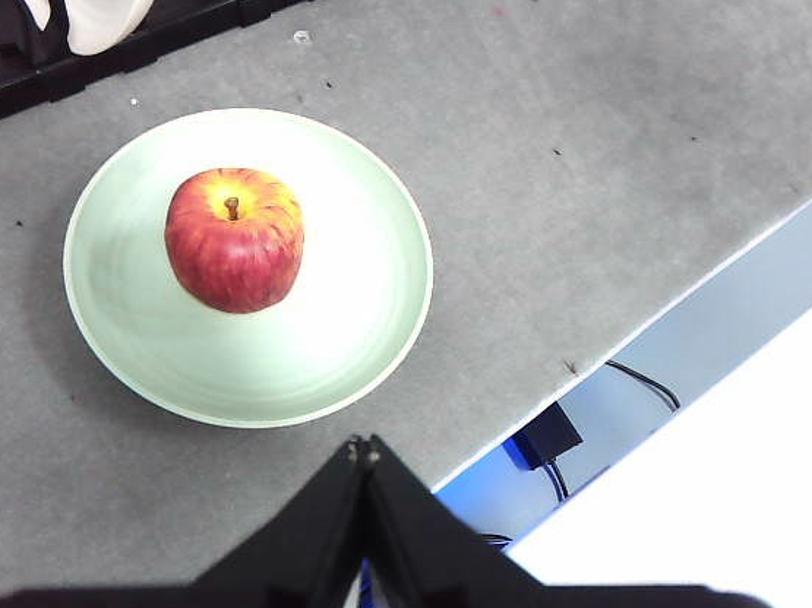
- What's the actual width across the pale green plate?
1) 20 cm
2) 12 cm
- 1
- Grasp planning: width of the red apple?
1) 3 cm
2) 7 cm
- 2
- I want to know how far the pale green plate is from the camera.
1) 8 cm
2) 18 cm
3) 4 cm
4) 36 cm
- 4
